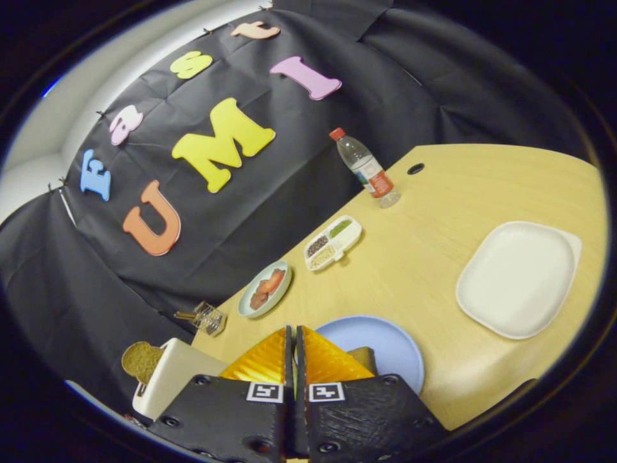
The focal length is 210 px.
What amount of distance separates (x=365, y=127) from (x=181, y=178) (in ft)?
2.554

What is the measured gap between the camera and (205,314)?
0.526 metres

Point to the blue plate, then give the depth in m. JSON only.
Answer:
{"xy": [393, 344], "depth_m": 0.188}

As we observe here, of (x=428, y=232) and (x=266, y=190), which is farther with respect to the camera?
(x=266, y=190)

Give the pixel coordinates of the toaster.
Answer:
(168, 379)

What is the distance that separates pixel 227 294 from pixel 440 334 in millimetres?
866

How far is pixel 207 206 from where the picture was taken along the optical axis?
739mm

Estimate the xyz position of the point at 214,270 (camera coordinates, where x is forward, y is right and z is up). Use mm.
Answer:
(803, -400, -189)

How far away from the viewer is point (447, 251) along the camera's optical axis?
0.825ft

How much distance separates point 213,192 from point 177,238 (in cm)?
27.9

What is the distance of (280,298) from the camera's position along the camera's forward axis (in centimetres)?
45.9

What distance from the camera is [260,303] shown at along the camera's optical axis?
1.636 feet

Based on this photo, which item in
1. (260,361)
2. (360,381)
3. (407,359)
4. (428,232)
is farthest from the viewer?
(428,232)

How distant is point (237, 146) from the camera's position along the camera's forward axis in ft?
2.267

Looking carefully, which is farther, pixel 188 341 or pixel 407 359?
pixel 188 341

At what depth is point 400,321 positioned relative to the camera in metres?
0.224

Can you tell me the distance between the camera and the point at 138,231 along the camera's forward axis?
0.712 m

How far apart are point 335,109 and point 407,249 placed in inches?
27.23

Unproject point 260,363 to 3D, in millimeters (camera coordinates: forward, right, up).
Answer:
(85, -25, -79)
